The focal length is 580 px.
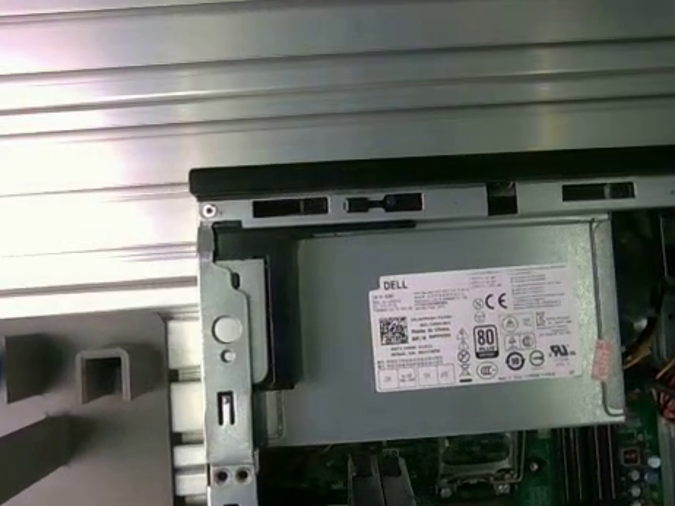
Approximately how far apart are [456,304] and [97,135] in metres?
0.274

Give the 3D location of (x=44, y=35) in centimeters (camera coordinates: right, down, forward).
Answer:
(-19.3, -14.3, 37.9)

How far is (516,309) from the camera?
21.5 cm

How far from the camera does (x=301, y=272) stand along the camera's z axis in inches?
8.39

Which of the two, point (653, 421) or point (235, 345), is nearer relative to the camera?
point (235, 345)

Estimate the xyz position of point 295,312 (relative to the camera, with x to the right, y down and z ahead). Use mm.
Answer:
(-15, 22, 211)

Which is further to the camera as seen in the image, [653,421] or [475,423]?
[653,421]

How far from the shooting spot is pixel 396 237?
0.215m

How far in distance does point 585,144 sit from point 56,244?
351mm

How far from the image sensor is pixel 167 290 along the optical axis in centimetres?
36.9

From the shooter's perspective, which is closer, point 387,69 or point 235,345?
point 235,345

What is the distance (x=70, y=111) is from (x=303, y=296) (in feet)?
0.831

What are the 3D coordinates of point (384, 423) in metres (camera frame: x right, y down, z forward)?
(0.017, 0.063, 0.211)

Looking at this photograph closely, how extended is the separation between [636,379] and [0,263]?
1.314 feet

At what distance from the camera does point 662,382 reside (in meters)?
0.320

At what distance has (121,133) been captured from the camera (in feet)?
1.232

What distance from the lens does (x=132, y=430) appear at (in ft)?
1.172

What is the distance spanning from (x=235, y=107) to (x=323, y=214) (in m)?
0.200

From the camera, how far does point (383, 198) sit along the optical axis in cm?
20.7

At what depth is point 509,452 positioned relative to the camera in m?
0.341

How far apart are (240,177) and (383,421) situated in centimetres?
10.2
